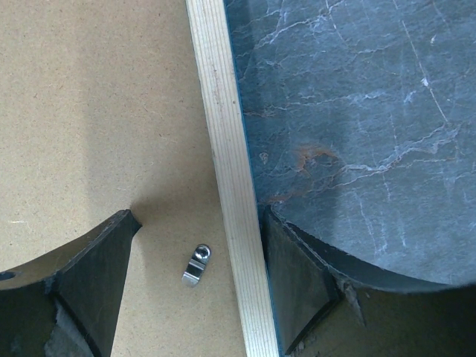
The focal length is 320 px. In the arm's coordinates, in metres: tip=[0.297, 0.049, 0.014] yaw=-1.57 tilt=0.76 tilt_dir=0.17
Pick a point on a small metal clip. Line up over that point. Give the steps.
Small metal clip: pixel (200, 256)
Spot straight below the gripper: (197, 214)
Offset right in the image ≈ 0.002 m
Offset up in the image ≈ -0.020 m
Image right, in the arm's axes = (cos(yaw), sin(yaw)) = (cos(-1.57), sin(-1.57)) = (0.001, -1.000)
Image up, in the arm's axes = (-sin(yaw), cos(yaw)) = (1.000, 0.001)
Move = offset right · image right + offset up · image up = 0.002 · (0.001, -1.000) + (-0.020) · (1.000, 0.001) = (-0.020, -0.002) m
Goal = tip + move = (0.297, 0.049) + (-0.020, -0.002) = (0.277, 0.047) m
Length of the move = √((-0.020)² + (-0.002)²) = 0.02010 m
Lined up before the move (within 0.02 m)? 0.02010 ≥ 0.02, so no
